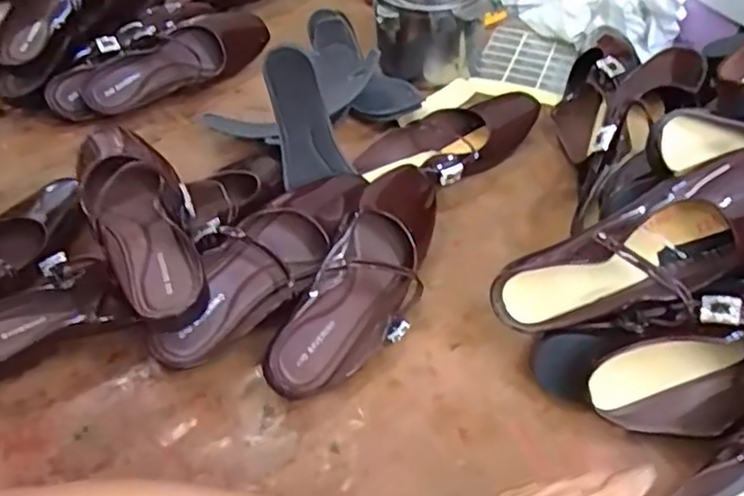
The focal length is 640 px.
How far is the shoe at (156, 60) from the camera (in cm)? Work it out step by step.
Edge pixels: (43, 102), (264, 22)
Physical span across the view ≈ 29.2 cm
Span in the image = √((264 - 43)² + (102 - 22)²) = 235 px
Distance = focal length · physical span / span in the image = 640 · 29.2 / 235 = 79.5 cm
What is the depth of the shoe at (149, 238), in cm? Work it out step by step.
Edge pixels: (102, 126), (185, 322)
Physical span across the view ≈ 17.9 cm
Span in the image = √((185 - 102)² + (322 - 126)²) = 213 px
Distance = focal length · physical span / span in the image = 640 · 17.9 / 213 = 53.8 cm
